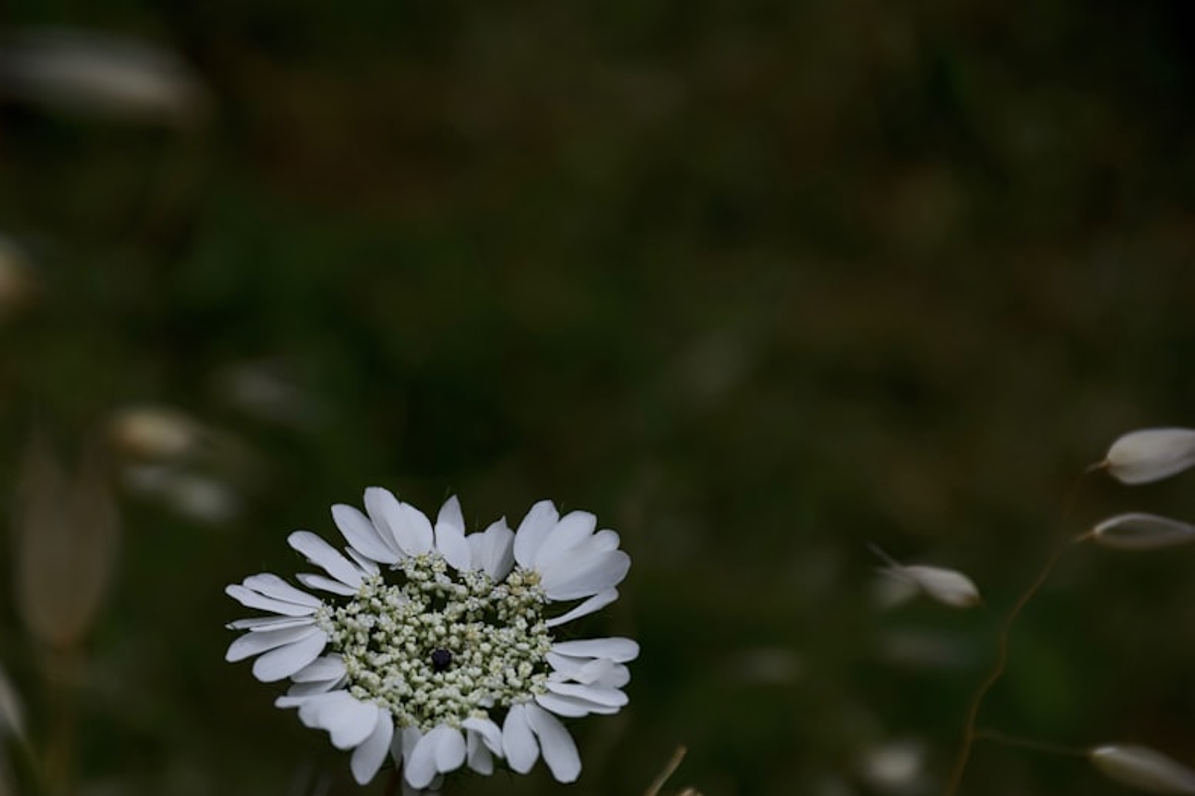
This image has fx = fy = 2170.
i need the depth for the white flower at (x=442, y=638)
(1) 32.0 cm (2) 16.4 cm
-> (1) 32.0 cm
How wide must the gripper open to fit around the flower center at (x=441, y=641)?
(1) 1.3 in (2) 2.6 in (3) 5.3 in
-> (1) 1.3 in
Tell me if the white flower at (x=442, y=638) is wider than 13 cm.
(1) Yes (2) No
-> (2) No
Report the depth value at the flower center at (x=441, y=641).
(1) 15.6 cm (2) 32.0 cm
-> (2) 32.0 cm
